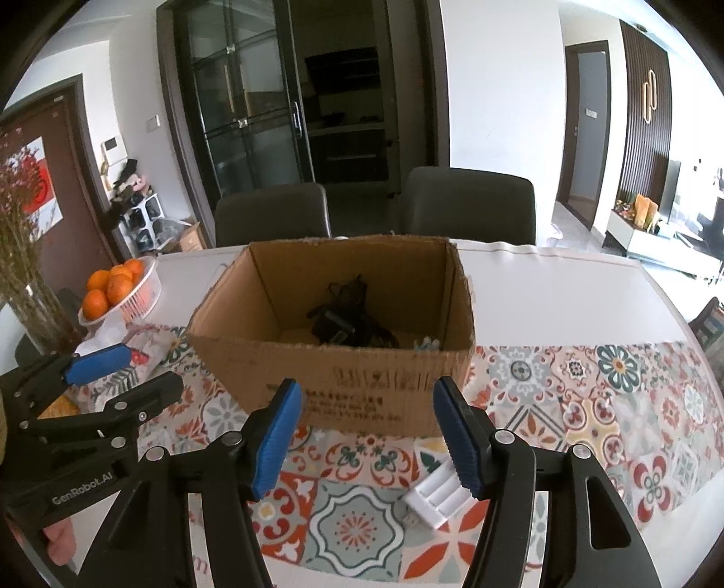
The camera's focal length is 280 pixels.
**Is the dark adapter located at x=344, y=326 out past 0.1 metres from the camera? Yes or no?**
Yes

**Judging by depth only, is point x=254, y=324 nearer to the viewer than point x=333, y=130? Yes or no?**
Yes

**Please tell me the depth of point x=496, y=267 as seen from the camera. Report lengths in metres.**
Maybe 0.481 metres.

**Compute the depth difference, point x=278, y=87 minus point x=547, y=459. Report lengths in metres.**
The gap is 0.990 metres.

**How much distance separates the camera from point x=498, y=269 (metres)?**
Looks like 0.475 metres.

